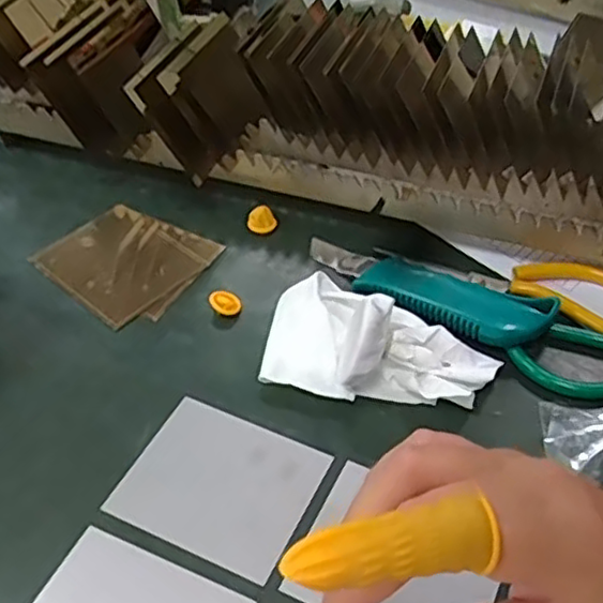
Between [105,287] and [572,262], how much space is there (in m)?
0.32

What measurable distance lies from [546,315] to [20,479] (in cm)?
31.7

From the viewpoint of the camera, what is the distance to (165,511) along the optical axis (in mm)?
380

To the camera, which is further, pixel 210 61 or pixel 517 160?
pixel 210 61

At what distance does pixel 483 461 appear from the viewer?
224 millimetres

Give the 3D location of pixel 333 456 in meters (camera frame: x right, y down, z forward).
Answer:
(0.019, 0.088, 0.394)

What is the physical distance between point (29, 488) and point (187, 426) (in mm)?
88

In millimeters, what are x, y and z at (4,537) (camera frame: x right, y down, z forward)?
(-151, 121, 376)

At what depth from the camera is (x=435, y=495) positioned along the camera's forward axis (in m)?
0.21

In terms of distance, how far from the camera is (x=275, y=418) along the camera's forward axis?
1.356 feet

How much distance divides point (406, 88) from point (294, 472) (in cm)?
25.0

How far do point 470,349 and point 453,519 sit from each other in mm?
252

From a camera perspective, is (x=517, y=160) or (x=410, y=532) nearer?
(x=410, y=532)

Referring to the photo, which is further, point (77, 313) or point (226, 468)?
point (77, 313)

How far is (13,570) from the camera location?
0.36 metres

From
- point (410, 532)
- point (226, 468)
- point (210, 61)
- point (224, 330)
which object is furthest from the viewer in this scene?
point (210, 61)

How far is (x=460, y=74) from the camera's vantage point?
0.53 meters

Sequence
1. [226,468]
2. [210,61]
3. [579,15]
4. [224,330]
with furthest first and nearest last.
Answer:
[579,15] > [210,61] > [224,330] > [226,468]

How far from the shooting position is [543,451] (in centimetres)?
39.0

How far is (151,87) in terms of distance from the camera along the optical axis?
18.70 inches

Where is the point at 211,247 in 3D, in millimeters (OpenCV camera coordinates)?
(-63, -38, 513)

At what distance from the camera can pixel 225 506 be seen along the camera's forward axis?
38.1 cm

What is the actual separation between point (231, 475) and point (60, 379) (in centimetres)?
12.6
